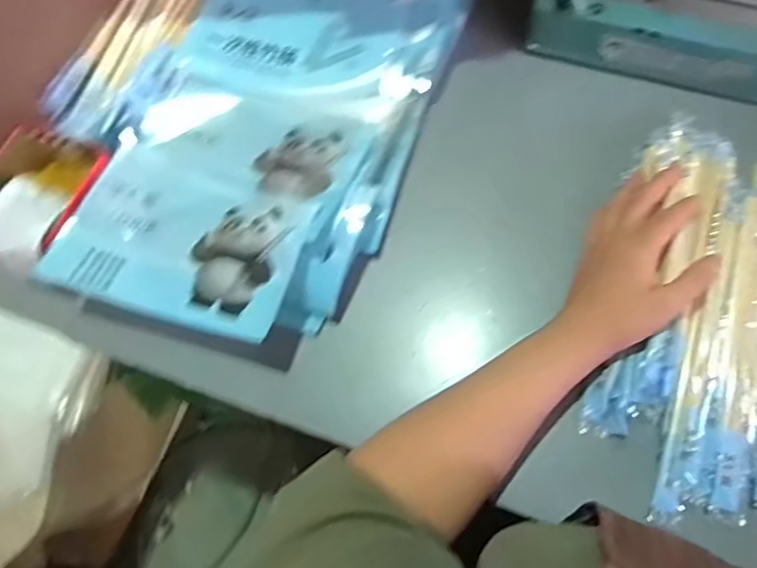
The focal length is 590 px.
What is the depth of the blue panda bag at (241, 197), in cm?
51.3
